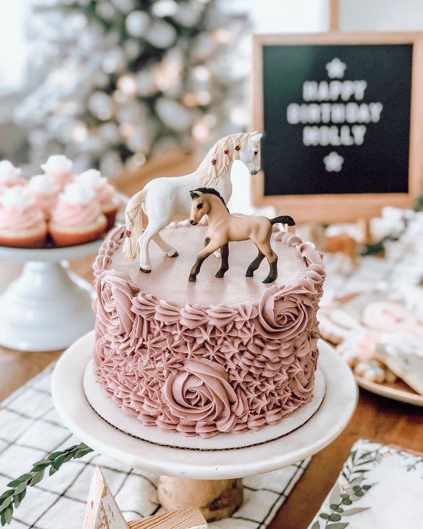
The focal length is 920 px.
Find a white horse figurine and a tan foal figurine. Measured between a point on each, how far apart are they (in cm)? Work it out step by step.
White horse figurine: pixel (178, 198), depth ≈ 73.3 cm
Tan foal figurine: pixel (233, 232), depth ≈ 71.8 cm
Difference in the image plane ≈ 5.2 cm
Depth difference = 73.3 − 71.8 = 1.5 cm
Straight-line distance = √(difference in the image plane² + depth difference²) = √(5.2² + 1.5²) = 5.4 cm
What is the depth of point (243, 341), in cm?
68.1
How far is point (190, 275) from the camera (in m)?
0.72
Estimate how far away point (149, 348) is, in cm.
69.0
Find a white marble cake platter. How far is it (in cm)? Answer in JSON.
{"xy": [204, 459], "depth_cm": 67.0}
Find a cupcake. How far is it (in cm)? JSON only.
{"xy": [76, 217], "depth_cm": 98.5}
